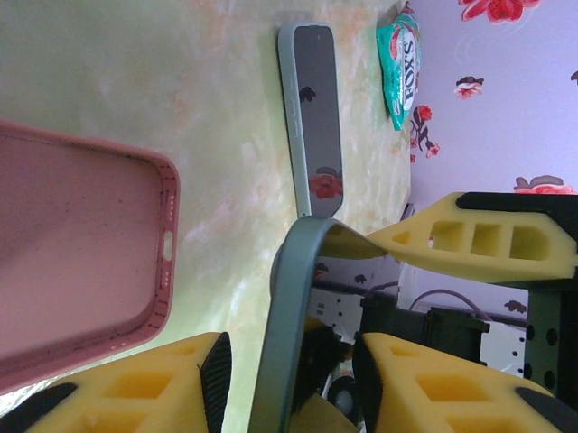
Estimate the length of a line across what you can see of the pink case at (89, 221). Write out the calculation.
Physical size ≈ 7.5 cm
Opposite edges: (89, 139), (89, 362)
Size in the image = 362 − 139 = 223 px
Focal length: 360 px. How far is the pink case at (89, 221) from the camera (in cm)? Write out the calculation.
Distance = focal length × physical size / size in the image = 360 × 7.5 / 223 = 12.1 cm
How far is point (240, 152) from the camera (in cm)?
19.8
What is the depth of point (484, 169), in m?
0.666
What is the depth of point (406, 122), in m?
0.631
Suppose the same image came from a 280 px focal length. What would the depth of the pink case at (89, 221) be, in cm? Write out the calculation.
Distance = focal length × physical size / size in the image = 280 × 7.5 / 223 = 9.4 cm
